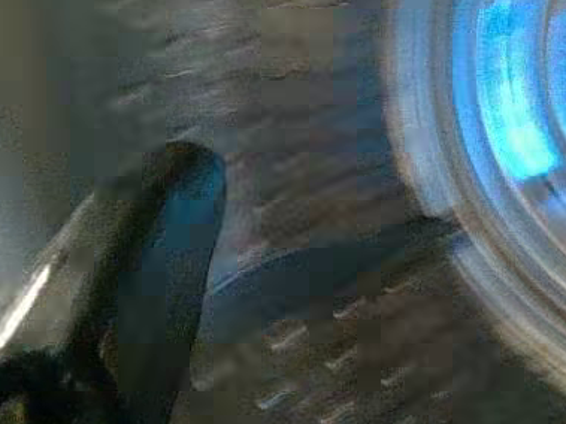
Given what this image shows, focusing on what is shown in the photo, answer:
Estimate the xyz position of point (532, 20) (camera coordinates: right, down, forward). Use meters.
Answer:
(0.217, -0.168, 0.496)

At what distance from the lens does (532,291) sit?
0.507m

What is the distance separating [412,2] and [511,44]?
0.096 m

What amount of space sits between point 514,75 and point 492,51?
0.029 metres

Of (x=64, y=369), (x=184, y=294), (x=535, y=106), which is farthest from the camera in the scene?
(x=535, y=106)

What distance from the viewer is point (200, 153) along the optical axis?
0.298ft

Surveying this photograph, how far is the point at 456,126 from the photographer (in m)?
0.526

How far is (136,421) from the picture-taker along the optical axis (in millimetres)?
69

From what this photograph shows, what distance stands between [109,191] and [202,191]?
1.5cm

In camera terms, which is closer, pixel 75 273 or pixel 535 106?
pixel 75 273

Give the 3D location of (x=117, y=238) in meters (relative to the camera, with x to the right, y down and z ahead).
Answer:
(-0.018, 0.003, 0.068)

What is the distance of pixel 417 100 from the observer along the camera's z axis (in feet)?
1.721

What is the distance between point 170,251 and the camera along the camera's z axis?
0.077m

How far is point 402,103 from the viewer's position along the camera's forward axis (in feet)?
1.718

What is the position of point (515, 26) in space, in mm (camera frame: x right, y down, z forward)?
(204, -163, 501)

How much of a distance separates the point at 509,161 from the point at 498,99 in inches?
2.27

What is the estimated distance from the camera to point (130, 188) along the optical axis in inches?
2.98

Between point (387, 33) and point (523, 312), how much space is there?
266mm

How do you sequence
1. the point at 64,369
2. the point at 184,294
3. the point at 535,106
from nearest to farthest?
the point at 64,369 → the point at 184,294 → the point at 535,106

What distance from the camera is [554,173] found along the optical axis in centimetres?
51.2

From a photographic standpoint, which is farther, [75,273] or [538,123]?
[538,123]

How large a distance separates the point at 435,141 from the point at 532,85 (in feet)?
0.326
